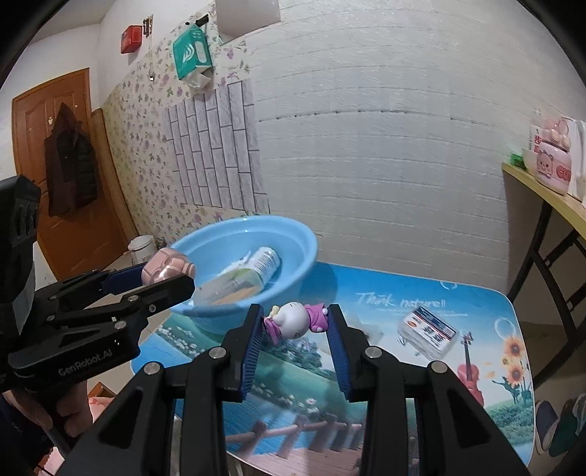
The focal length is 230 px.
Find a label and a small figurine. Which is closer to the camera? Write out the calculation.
Label: at (430, 328), depth ≈ 24.0 cm
Small figurine: at (289, 321), depth ≈ 11.0 cm
Compare the depths: 11.0 < 24.0
Answer: small figurine
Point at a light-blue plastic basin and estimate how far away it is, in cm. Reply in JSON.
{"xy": [216, 245], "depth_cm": 41.9}
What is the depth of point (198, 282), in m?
0.388
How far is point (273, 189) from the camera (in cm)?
90.2
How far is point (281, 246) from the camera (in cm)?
40.6
